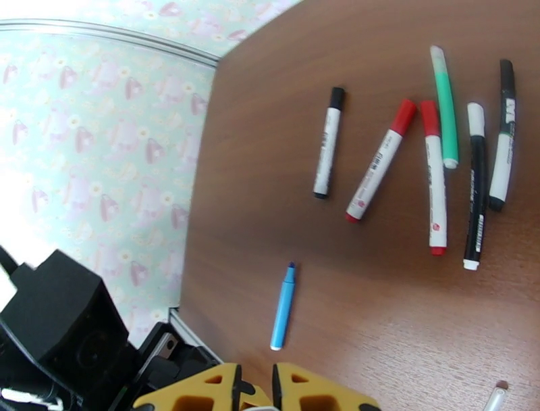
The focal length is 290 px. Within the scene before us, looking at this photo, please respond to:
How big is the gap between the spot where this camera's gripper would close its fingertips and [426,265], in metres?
0.201

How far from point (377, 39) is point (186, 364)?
0.389 m

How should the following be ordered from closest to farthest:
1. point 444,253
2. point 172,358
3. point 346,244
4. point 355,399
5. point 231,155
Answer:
point 355,399, point 172,358, point 444,253, point 346,244, point 231,155

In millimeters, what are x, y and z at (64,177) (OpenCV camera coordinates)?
(-480, -120, 553)

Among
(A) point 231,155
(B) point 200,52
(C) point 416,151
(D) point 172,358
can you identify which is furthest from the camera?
(B) point 200,52

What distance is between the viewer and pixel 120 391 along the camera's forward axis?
0.125 meters

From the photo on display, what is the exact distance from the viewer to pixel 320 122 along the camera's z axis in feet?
1.166

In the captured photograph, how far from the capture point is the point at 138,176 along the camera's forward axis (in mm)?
667

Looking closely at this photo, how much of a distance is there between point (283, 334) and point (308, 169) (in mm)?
221

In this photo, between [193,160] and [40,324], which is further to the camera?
[193,160]

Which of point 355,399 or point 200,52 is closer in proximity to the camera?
point 355,399

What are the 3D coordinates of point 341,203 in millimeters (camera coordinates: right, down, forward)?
(90, -26, 318)

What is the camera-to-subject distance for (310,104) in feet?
1.226

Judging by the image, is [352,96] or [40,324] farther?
[352,96]

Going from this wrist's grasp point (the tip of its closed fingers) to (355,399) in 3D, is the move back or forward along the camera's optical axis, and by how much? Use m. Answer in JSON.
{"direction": "back", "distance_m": 0.026}

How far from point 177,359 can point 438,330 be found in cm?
21.7

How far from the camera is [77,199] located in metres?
0.581

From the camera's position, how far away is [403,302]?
0.787 ft

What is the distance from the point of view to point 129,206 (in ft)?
2.166

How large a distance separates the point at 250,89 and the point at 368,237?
0.394 metres

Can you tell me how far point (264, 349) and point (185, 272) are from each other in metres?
0.343

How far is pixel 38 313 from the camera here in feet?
0.228

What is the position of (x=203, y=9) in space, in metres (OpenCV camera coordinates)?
(-0.137, -0.504, 0.498)

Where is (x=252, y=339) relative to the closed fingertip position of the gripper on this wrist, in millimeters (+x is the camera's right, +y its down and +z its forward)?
(-19, 128, 339)

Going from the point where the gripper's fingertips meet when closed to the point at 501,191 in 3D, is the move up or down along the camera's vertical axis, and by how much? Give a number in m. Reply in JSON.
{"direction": "up", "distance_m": 0.077}

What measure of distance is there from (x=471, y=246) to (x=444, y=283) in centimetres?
4.5

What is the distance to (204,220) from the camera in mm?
614
